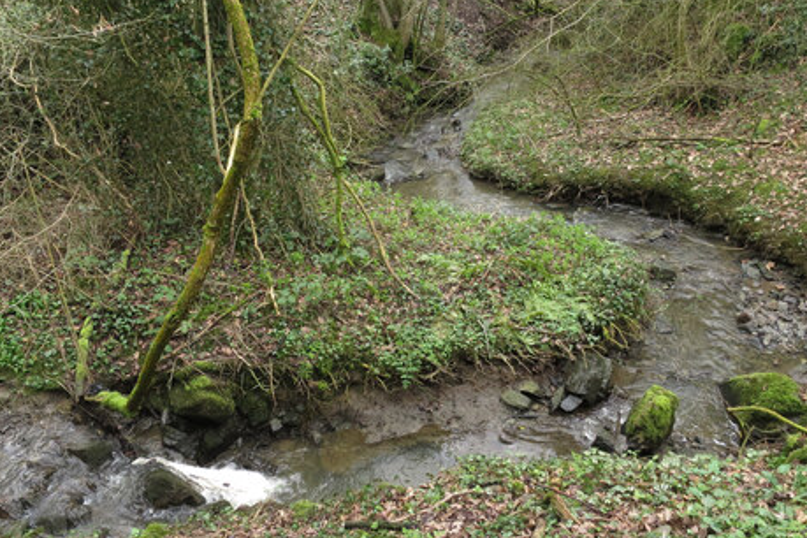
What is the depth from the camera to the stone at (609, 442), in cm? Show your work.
Edges: (593, 438), (625, 447)
Real size across the line of sight ~ 33.5 cm
Apparent size = sqrt((625 - 593)**2 + (447 - 438)**2) = 33 px
Focal length ~ 620 px
Depth = focal length * real size / apparent size = 620 * 33.5 / 33 = 629.4 cm
